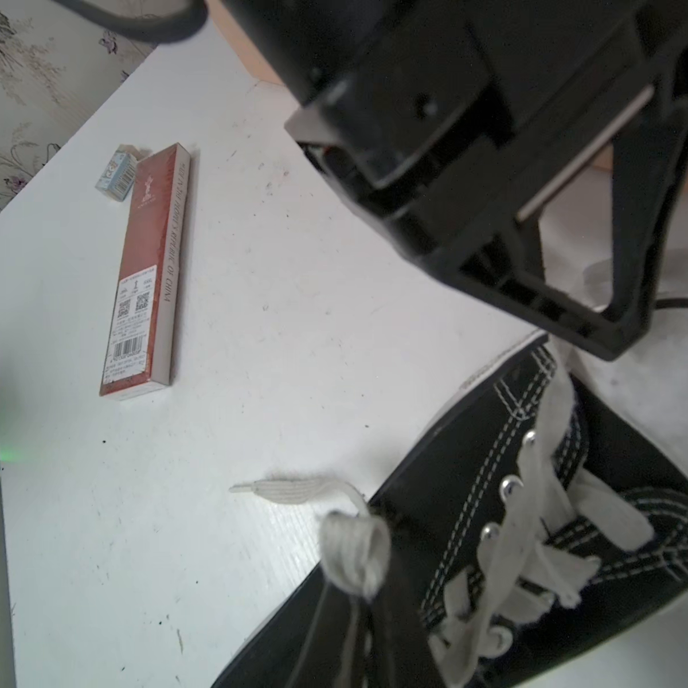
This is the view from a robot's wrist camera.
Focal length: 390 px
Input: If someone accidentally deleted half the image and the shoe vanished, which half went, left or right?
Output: Right.
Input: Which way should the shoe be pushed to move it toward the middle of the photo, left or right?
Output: Left.
